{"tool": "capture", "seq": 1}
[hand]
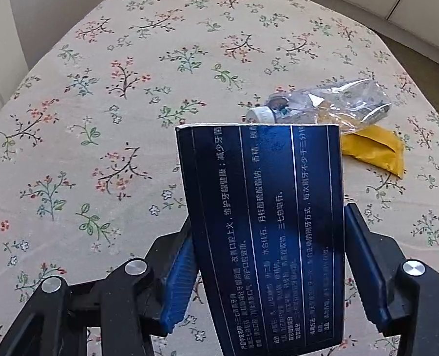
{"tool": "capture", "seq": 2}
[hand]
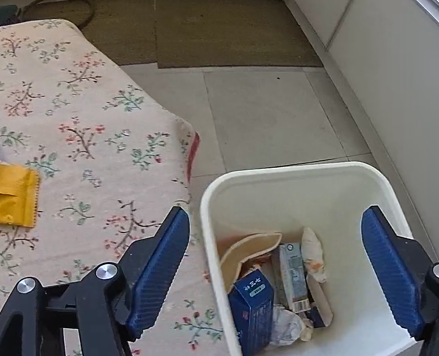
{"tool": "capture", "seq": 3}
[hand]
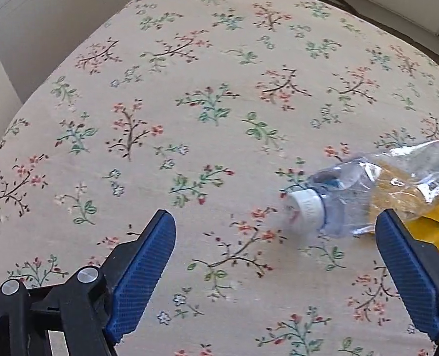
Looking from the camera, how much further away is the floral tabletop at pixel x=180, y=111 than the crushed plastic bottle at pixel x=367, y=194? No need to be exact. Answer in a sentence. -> The range offset of the floral tabletop at pixel x=180, y=111 beyond the crushed plastic bottle at pixel x=367, y=194 is 46 mm.
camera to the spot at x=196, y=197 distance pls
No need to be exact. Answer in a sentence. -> The range from the camera to the spot at x=196, y=197 is 238 mm.
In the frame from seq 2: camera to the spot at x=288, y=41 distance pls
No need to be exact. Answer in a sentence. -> By my estimate, the spot at x=288, y=41 is 857 mm from the camera.
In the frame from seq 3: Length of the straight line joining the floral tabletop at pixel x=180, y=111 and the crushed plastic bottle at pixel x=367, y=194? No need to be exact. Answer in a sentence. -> The real-world distance between the floral tabletop at pixel x=180, y=111 and the crushed plastic bottle at pixel x=367, y=194 is approximately 179 mm.
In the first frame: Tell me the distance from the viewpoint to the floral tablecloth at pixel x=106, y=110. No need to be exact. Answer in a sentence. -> From the lens, the floral tablecloth at pixel x=106, y=110 is about 292 mm away.
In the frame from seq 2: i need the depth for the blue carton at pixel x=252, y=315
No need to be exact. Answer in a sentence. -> The blue carton at pixel x=252, y=315 appears at a camera distance of 368 mm.
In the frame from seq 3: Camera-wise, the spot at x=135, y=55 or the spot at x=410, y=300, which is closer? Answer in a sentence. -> Of the spot at x=410, y=300 and the spot at x=135, y=55, the one nearer the lens is the spot at x=410, y=300.
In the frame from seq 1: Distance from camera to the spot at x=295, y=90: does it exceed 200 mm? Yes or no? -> yes
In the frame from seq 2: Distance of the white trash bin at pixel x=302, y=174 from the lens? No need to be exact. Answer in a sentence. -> The depth of the white trash bin at pixel x=302, y=174 is 316 mm.
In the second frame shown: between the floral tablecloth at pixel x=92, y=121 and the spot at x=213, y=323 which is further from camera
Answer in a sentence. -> Of the floral tablecloth at pixel x=92, y=121 and the spot at x=213, y=323, the one sitting further away is the floral tablecloth at pixel x=92, y=121.
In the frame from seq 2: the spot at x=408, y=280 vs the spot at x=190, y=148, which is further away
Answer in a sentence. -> Between the spot at x=408, y=280 and the spot at x=190, y=148, the more distant from the lens is the spot at x=190, y=148.
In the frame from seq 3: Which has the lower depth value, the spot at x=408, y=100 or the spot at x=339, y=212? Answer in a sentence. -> Of the spot at x=408, y=100 and the spot at x=339, y=212, the shallower in depth is the spot at x=339, y=212.
